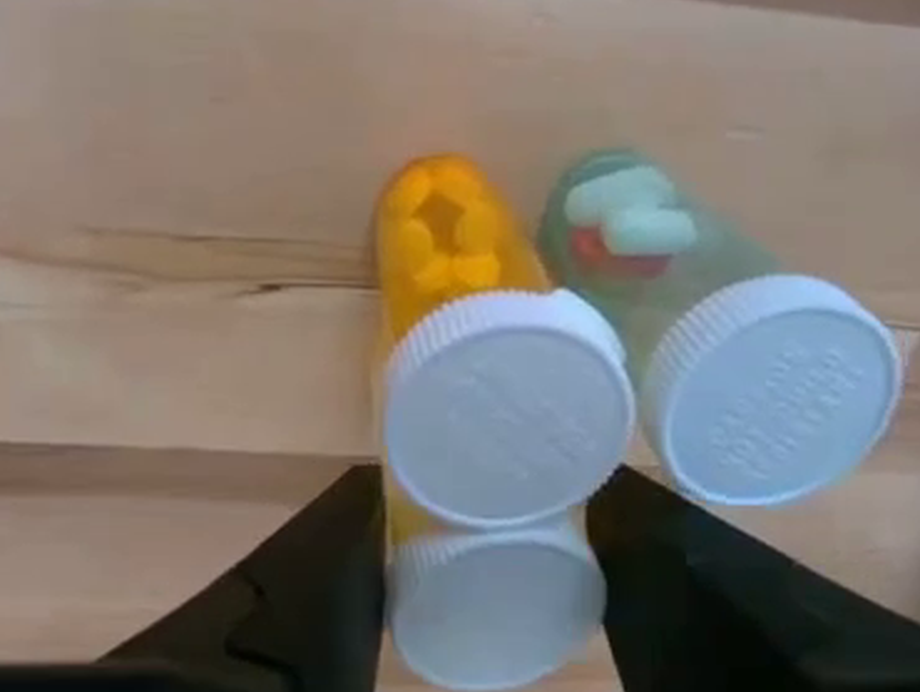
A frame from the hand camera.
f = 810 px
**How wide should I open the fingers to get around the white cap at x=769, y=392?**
Looks like 27 millimeters.

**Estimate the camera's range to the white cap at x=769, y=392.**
Depth: 86 millimeters.

